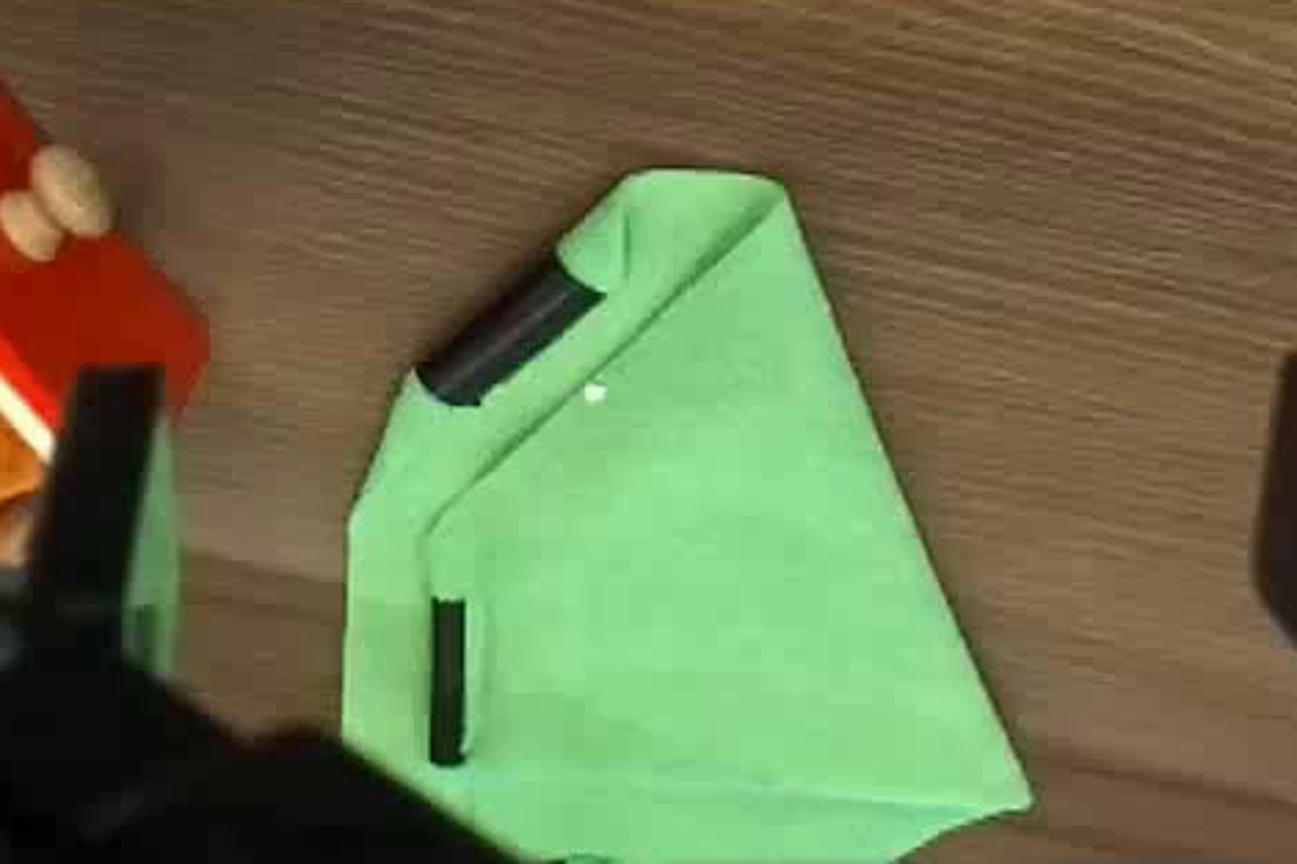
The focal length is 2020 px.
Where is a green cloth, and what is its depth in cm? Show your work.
Location: (691, 536)
Endpoints: (341, 692), (893, 466)
Apparent size = sqrt((893 - 341)^2 + (692 - 466)^2) = 596 px
Real size: about 15.6 cm
Depth = focal length * real size / apparent size = 2020 * 15.6 / 596 = 52.9 cm
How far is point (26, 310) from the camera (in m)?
0.443
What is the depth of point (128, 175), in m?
0.502
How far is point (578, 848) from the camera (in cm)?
54.2
